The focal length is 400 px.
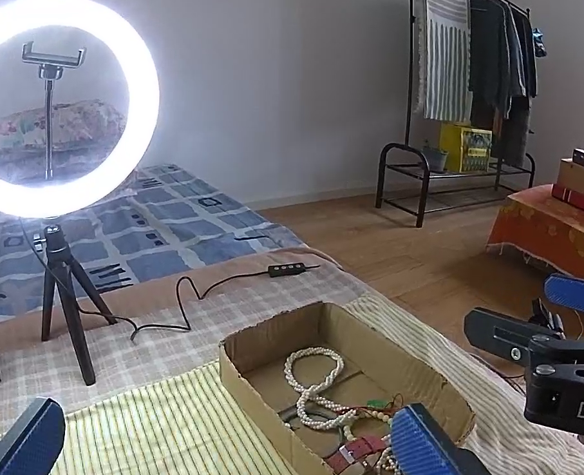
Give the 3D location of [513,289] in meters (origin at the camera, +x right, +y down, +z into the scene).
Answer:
(0.915, 0.174, 1.435)

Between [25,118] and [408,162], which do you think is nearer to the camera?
[25,118]

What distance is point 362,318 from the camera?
0.597 m

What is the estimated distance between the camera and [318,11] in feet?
6.052

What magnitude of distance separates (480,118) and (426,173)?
88.4 cm

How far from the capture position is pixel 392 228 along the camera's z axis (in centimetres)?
192.5

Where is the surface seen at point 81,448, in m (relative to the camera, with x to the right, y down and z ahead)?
(-0.217, 0.220, 0.330)

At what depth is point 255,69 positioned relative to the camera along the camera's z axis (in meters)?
1.787

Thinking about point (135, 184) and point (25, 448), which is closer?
point (25, 448)

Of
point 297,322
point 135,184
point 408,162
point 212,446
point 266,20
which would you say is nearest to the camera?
point 212,446

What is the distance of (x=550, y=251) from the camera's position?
4.749 feet

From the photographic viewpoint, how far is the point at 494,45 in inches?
74.89

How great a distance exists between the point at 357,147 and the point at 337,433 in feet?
6.754

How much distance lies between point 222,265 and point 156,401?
366mm

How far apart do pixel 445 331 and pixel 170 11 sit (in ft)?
5.330

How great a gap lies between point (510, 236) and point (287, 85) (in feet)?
4.169

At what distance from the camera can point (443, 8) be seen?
1796 millimetres

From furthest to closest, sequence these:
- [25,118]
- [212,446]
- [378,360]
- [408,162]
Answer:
[408,162]
[25,118]
[378,360]
[212,446]

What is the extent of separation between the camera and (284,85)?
6.225 feet

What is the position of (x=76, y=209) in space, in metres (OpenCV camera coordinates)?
(-0.253, -0.040, 0.422)

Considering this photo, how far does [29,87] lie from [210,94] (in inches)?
31.31

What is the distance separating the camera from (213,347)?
52.0 cm

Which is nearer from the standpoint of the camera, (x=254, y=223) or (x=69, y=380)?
(x=69, y=380)
